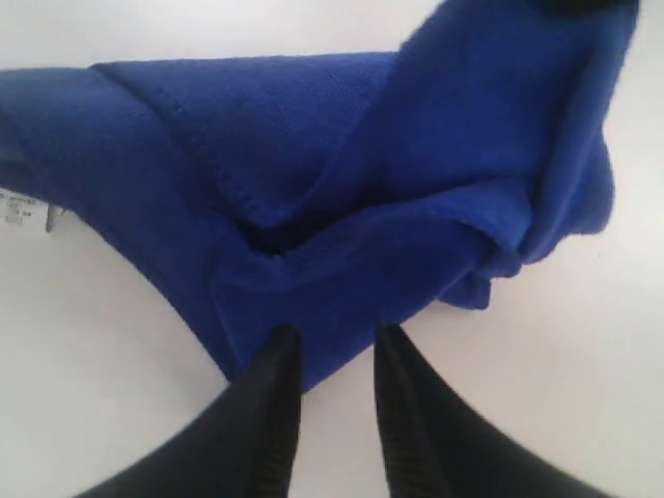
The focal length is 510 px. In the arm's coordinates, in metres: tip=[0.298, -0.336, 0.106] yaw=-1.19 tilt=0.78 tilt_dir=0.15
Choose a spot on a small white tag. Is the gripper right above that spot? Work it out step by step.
Small white tag: at (26, 213)
Where the gripper would land: (283, 393)
Error right in the image ≈ -0.103 m
Error up in the image ≈ 0.064 m
Image right, in the arm's axes = (cos(yaw), sin(yaw)) = (cos(-1.19), sin(-1.19)) = (0.372, -0.928)
Image up, in the arm's axes = (-sin(yaw), cos(yaw)) = (0.928, 0.372)
Move = error right × image right + error up × image up = -0.103 × (0.372, -0.928) + 0.064 × (0.928, 0.372) = (0.021, 0.119) m
Target = tip + move = (0.298, -0.336) + (0.021, 0.119) = (0.319, -0.217) m
Length of the move = √(0.021² + 0.119²) = 0.121 m
Lined up (within 0.02 m)? 0.121 ≥ 0.02, so no
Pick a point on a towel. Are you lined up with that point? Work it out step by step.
Towel: at (312, 187)
Where the gripper would land: (283, 393)
Error right in the image ≈ 0.001 m
Error up in the image ≈ 0.066 m
Image right, in the arm's axes = (cos(yaw), sin(yaw)) = (cos(-1.19), sin(-1.19)) = (0.372, -0.928)
Image up, in the arm's axes = (-sin(yaw), cos(yaw)) = (0.928, 0.372)
Move = error right × image right + error up × image up = 0.001 × (0.372, -0.928) + 0.066 × (0.928, 0.372) = (0.062, 0.024) m
Target = tip + move = (0.298, -0.336) + (0.062, 0.024) = (0.360, -0.312) m
Length of the move = √(0.062² + 0.024²) = 0.066 m
Lined up (within 0.02 m)? 0.066 ≥ 0.02, so no
